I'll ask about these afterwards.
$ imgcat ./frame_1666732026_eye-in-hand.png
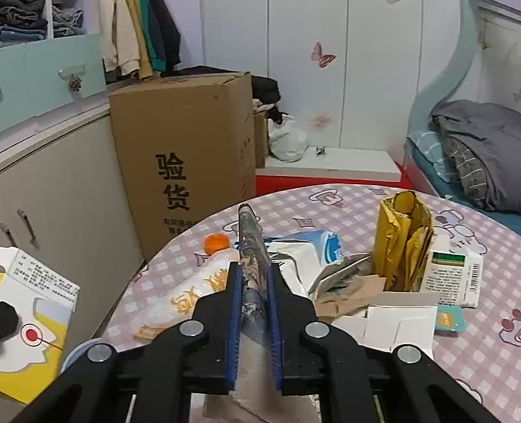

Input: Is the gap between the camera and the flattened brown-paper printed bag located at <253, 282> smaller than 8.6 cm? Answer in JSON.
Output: {"value": false}
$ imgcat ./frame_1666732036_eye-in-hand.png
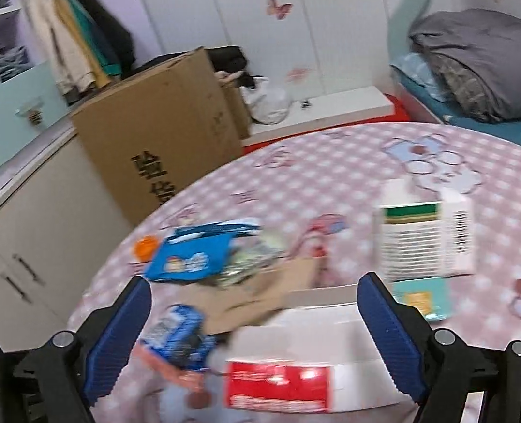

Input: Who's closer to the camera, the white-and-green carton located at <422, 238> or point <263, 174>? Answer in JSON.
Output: {"value": "white-and-green carton located at <422, 238>"}
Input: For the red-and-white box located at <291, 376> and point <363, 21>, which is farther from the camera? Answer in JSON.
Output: {"value": "point <363, 21>"}
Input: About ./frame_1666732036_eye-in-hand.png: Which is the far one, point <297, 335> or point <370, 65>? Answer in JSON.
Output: {"value": "point <370, 65>"}
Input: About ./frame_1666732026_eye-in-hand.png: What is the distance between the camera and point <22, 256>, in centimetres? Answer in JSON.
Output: {"value_cm": 14.5}
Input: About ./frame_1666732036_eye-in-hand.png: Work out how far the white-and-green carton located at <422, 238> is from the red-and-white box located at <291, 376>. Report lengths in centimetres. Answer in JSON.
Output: {"value_cm": 12.2}
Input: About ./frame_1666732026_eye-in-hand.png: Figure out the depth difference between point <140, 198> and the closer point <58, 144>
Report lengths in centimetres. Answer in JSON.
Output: {"value_cm": 35.7}
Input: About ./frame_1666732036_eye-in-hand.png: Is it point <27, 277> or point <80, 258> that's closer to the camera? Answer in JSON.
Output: {"value": "point <27, 277>"}
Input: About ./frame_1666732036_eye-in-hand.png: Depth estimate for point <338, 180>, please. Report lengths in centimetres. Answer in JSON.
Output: {"value_cm": 31.1}
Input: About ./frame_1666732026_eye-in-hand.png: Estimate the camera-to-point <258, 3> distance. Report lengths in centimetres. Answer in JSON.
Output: {"value_cm": 122.7}
